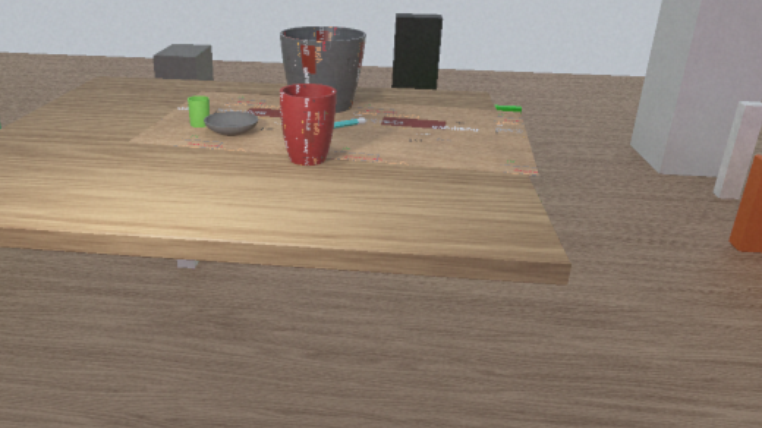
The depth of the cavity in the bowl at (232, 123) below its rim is 18 mm.
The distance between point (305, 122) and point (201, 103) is 256 mm.
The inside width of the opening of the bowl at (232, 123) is 83 mm.
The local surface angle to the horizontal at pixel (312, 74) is 81°.
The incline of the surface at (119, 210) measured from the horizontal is 0°.
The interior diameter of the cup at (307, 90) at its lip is 71 mm.
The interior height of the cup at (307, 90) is 96 mm.
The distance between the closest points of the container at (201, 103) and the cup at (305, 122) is 190 mm.
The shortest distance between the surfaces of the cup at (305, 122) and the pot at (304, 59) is 173 mm.
